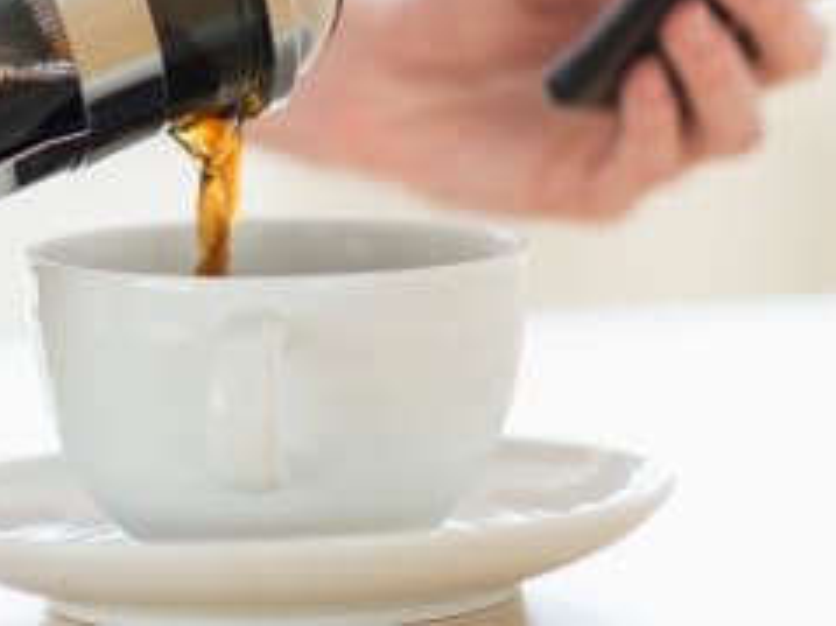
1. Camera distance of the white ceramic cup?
About 0.92 m.
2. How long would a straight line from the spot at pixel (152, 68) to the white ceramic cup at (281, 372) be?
About 0.07 m.
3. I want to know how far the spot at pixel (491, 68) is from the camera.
About 1.36 m.
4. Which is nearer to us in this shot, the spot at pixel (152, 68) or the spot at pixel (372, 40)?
The spot at pixel (152, 68).
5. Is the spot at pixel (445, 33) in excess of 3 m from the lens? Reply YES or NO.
NO.
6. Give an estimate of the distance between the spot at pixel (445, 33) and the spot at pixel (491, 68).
About 0.02 m.
